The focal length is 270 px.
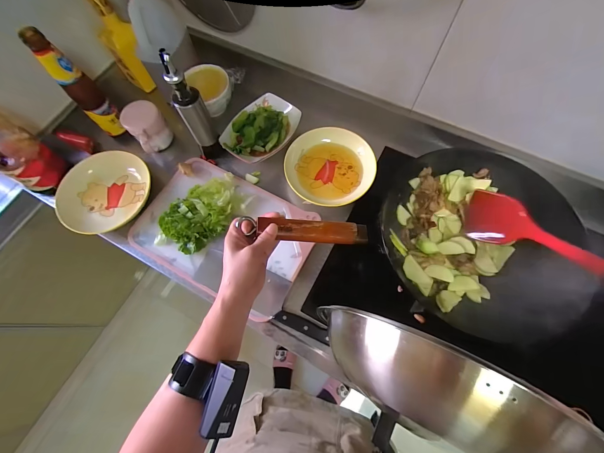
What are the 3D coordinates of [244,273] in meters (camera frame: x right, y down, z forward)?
(-0.070, 0.058, 0.329)

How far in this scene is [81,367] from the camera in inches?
48.61

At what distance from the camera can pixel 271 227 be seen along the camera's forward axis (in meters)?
0.364

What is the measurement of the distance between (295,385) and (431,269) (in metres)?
0.934

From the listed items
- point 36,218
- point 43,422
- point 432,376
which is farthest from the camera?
point 43,422

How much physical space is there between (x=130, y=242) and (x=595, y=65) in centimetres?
93.4

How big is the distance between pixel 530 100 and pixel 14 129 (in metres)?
1.014

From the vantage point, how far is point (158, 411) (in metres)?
0.282

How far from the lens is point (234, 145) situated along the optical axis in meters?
0.610

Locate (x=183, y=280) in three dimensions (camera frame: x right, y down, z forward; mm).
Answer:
(-247, 112, 559)

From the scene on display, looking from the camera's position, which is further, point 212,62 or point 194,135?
point 212,62

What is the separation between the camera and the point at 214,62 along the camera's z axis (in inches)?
27.92

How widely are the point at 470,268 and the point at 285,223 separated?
0.339 m

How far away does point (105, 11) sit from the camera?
565 mm

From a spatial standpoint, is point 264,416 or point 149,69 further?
point 149,69

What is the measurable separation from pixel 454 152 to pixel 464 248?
20.5 centimetres

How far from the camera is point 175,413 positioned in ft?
0.914

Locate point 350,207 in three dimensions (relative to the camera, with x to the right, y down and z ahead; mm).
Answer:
(108, -43, 593)

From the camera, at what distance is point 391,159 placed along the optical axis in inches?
25.66

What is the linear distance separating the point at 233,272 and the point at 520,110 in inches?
25.20

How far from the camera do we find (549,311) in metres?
0.358

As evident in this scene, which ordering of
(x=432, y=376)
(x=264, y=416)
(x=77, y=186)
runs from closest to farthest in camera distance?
(x=432, y=376) < (x=264, y=416) < (x=77, y=186)

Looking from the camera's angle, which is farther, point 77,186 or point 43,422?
point 43,422
